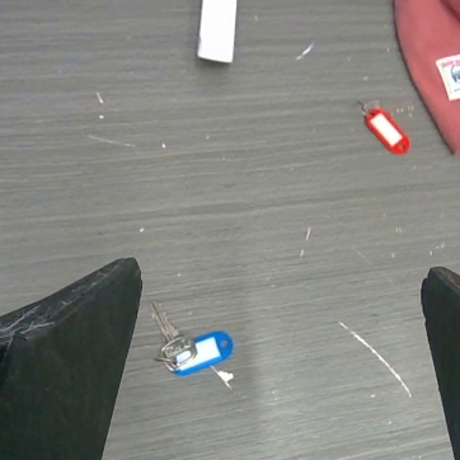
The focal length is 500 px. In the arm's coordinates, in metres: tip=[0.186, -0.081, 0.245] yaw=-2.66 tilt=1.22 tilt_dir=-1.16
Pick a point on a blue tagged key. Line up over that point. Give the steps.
Blue tagged key: pixel (212, 347)
Where the gripper would land: (227, 342)
Offset right in the image ≈ -0.010 m
Offset up in the image ≈ -0.004 m
Image right, in the arm's axes = (cos(yaw), sin(yaw)) = (cos(-2.66), sin(-2.66)) = (-0.886, -0.463)
Image up, in the arm's axes = (-sin(yaw), cos(yaw)) = (0.463, -0.886)
Move = offset right * image right + offset up * image up = -0.010 * (-0.886, -0.463) + (-0.004) * (0.463, -0.886) = (0.007, 0.008) m
New position = tip + move = (0.186, -0.081) + (0.007, 0.008) = (0.193, -0.073) m
Distance to move = sqrt(0.007^2 + 0.008^2) = 0.011 m
Lined up already (within 0.02 m)? 0.011 < 0.02, so yes
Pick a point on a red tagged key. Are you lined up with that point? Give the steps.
Red tagged key: pixel (381, 122)
Where the gripper would land: (227, 342)
Offset right in the image ≈ 0.129 m
Offset up in the image ≈ 0.193 m
Image right, in the arm's axes = (cos(yaw), sin(yaw)) = (cos(-2.66), sin(-2.66)) = (-0.886, -0.463)
Image up, in the arm's axes = (-sin(yaw), cos(yaw)) = (0.463, -0.886)
Move = offset right * image right + offset up * image up = 0.129 * (-0.886, -0.463) + 0.193 * (0.463, -0.886) = (-0.025, -0.231) m
New position = tip + move = (0.186, -0.081) + (-0.025, -0.231) = (0.161, -0.312) m
Distance to move = sqrt((-0.025)^2 + (-0.231)^2) = 0.232 m
Lined up (within 0.02 m)? 0.232 >= 0.02, so no
